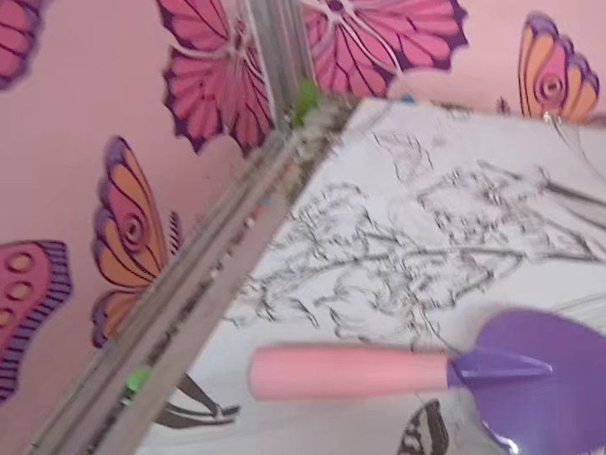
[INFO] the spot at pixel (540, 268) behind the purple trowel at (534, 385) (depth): 7.6 cm
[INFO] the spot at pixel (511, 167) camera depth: 41.1 cm
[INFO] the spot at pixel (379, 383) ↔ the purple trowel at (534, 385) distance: 7.8 cm
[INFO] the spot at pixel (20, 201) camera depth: 36.3 cm
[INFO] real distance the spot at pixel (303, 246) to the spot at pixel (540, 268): 15.7 cm
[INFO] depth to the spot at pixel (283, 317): 35.9 cm
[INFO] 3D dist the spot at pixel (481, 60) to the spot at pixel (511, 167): 11.5 cm
